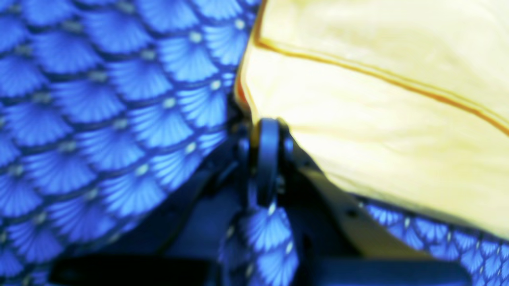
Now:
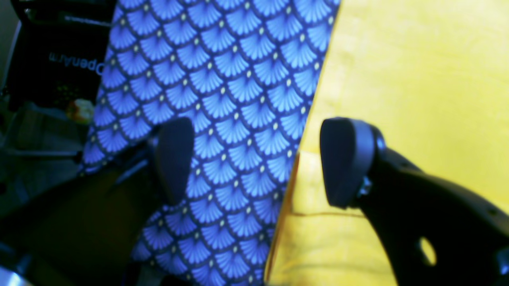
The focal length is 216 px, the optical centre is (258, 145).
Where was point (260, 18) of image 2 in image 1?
[100, 51]
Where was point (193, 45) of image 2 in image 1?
out of view
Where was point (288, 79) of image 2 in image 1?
[141, 163]
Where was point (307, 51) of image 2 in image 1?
[176, 121]
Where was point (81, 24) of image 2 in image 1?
out of view
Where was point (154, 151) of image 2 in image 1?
moved
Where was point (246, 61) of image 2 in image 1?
[64, 121]
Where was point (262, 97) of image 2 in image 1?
[89, 189]
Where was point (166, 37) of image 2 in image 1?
out of view
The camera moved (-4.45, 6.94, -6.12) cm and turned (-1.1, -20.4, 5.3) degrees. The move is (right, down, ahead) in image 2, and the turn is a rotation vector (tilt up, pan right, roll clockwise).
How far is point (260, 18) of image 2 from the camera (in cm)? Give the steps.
Match in image 1: (100, 51)
Lens distortion: small
Corrected for the turn = (100, 51) rotated by (1.1, 20.4, -5.3) degrees = (190, 72)
Disparity in x = 190 - 260 = -70 px
Pixels from centre = 190 - 258 = -68 px
Depth = (focal length × move right - pixels from centre × move ahead) / disparity = (216 × (-4.45) - (-68) × (-6.12)) / (-70) = (-961.2 - 416.16) / (-70) = -1377.36 / (-70) = 19.7 cm
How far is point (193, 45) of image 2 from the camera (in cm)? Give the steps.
Match in image 1: out of view, so can't triangulate
Depth ≈ 20.6 cm
